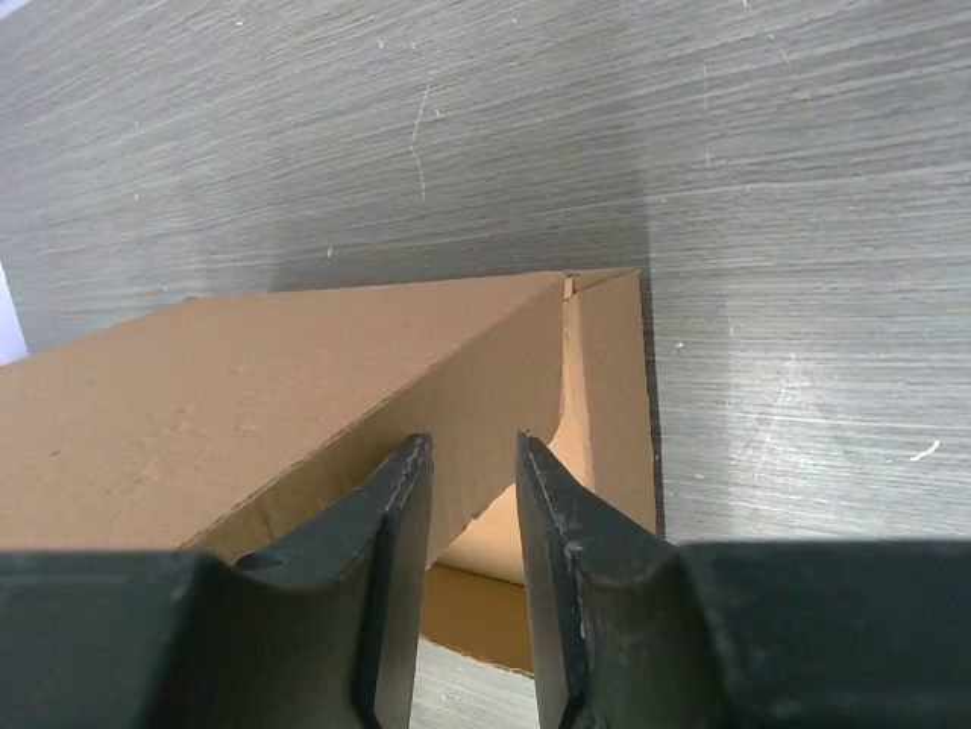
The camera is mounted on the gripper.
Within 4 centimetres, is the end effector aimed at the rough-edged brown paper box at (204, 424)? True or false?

false

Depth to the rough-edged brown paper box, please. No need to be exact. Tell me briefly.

16 centimetres, roughly.

